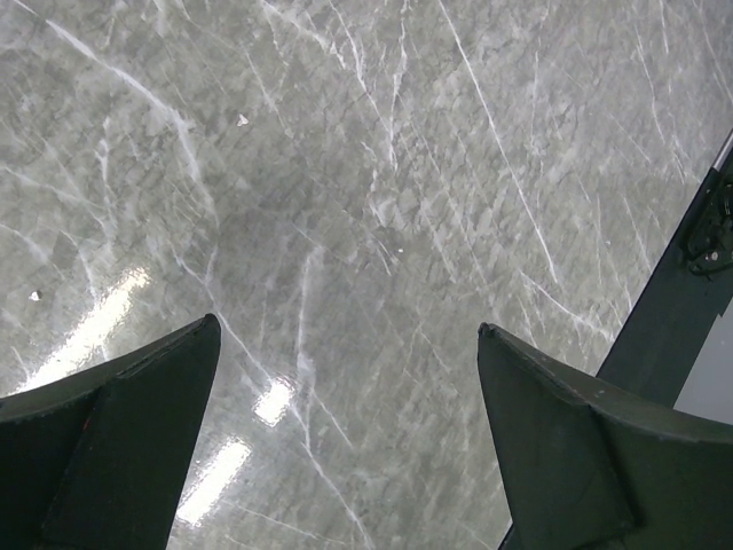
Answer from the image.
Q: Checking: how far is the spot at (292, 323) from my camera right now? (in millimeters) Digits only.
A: 340
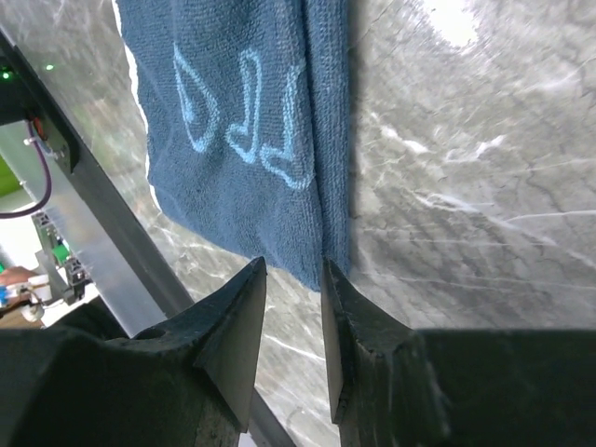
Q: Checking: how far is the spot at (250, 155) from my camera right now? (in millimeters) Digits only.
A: 165
